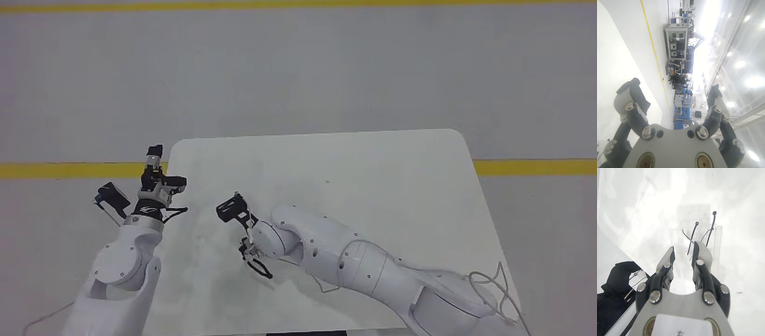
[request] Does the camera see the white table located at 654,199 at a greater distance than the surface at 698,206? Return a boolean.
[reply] True
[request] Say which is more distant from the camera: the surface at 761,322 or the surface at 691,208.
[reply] surface at 761,322
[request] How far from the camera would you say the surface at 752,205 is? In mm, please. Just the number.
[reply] 112
